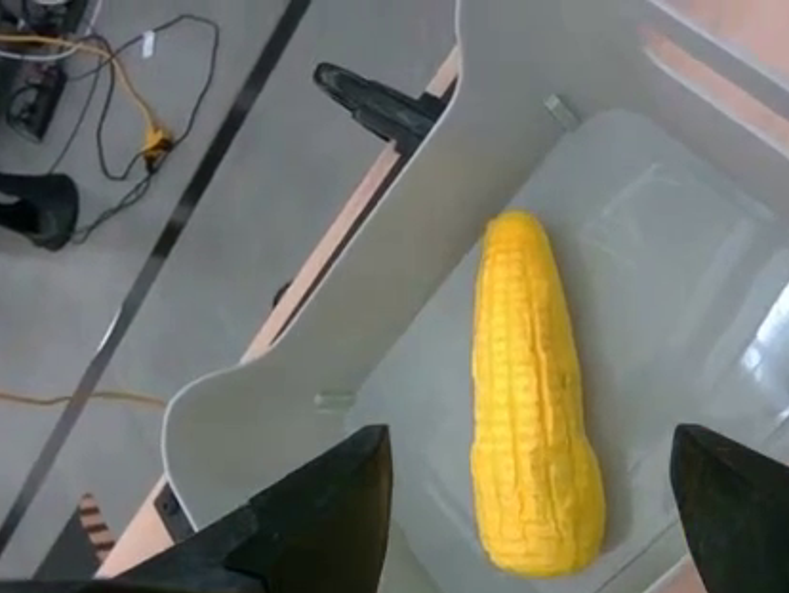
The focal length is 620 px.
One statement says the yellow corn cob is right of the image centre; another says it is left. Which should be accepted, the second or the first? the first
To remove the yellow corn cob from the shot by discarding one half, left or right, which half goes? right
